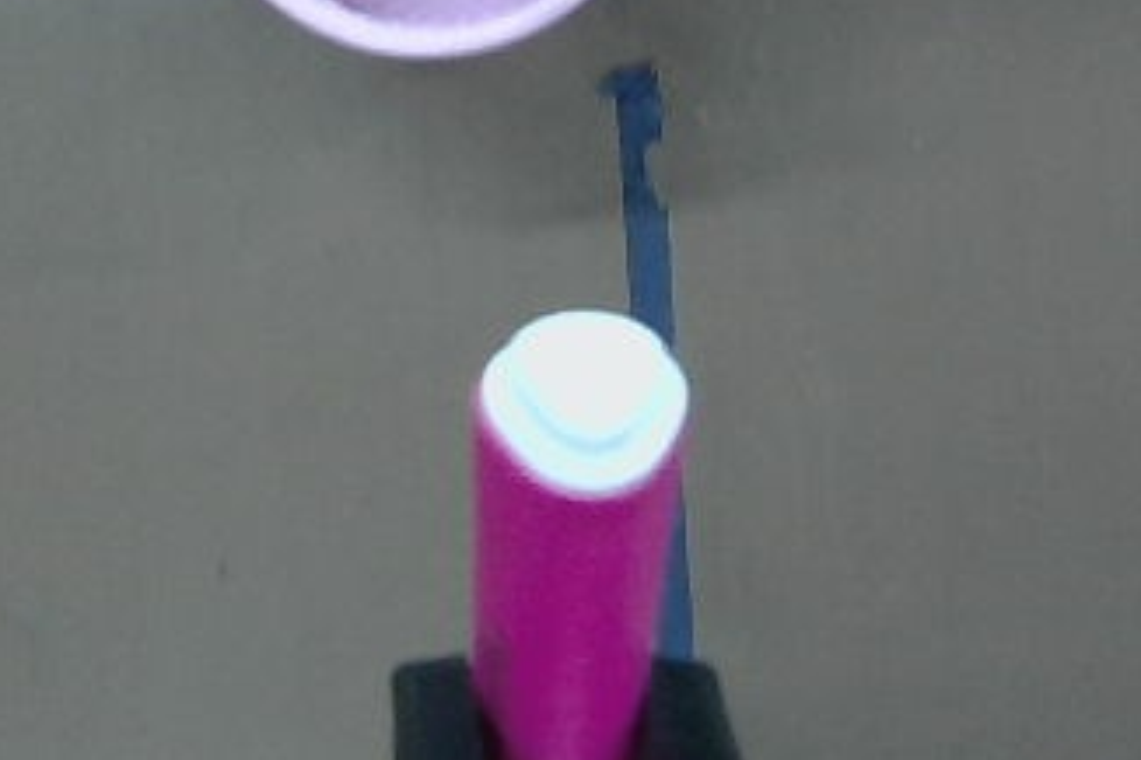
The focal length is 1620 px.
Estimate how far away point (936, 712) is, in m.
0.397
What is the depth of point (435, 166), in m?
0.392
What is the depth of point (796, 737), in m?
0.398
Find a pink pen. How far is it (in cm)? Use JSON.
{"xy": [579, 411], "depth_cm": 12.2}
